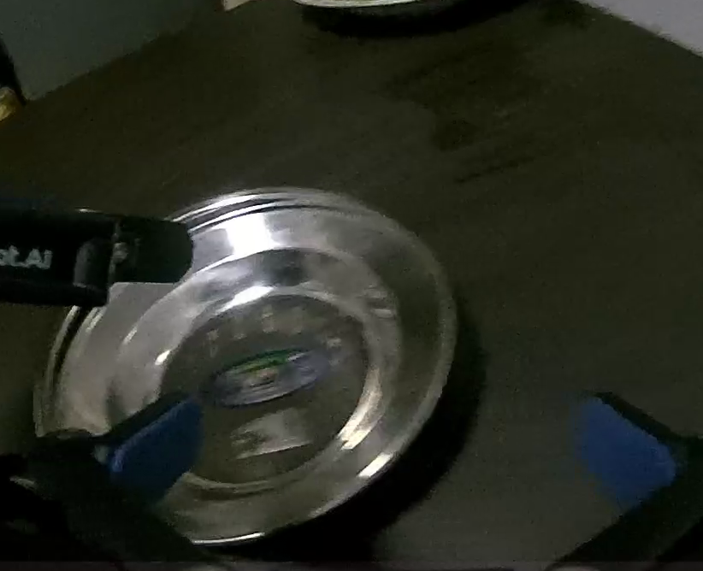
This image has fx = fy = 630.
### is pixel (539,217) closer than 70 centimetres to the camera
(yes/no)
yes

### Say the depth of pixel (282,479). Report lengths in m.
0.212 metres

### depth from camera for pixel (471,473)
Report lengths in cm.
21.5 centimetres

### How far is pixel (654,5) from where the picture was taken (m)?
0.379 metres

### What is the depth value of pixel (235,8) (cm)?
53.5 centimetres

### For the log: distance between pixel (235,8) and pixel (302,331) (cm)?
39.5 centimetres

